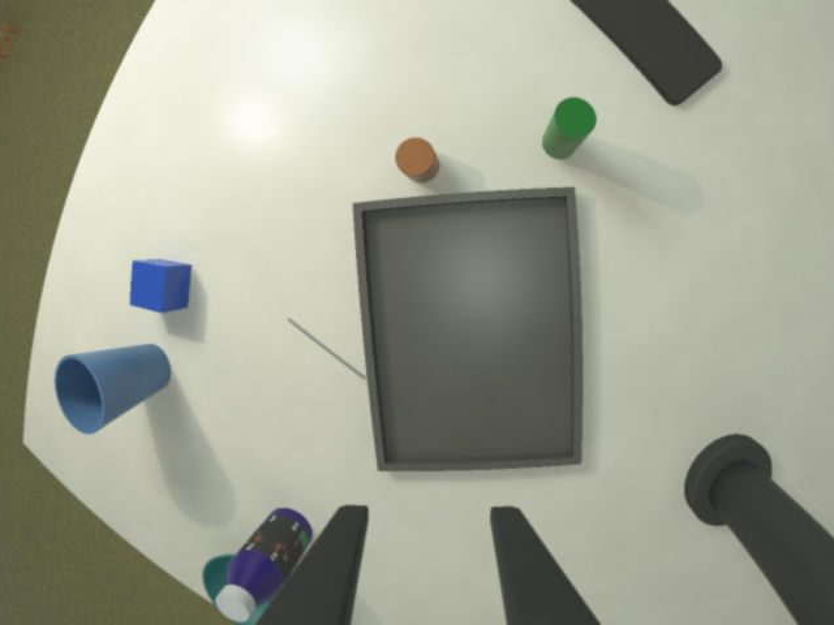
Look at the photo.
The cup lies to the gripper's left.
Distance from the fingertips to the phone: 39.4 centimetres.
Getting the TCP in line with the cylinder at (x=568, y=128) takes 8.8 centimetres to the right and 11.8 centimetres up.
